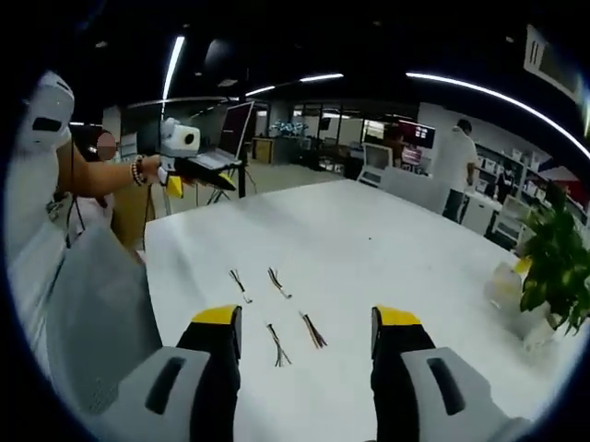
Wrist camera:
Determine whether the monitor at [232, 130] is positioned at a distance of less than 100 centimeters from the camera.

yes

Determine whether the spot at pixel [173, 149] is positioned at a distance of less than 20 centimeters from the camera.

no

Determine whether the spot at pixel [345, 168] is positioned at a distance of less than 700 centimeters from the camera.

yes

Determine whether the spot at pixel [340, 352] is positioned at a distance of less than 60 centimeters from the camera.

yes

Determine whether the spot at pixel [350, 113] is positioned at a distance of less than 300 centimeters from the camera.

no

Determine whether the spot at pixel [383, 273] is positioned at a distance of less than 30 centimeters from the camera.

no

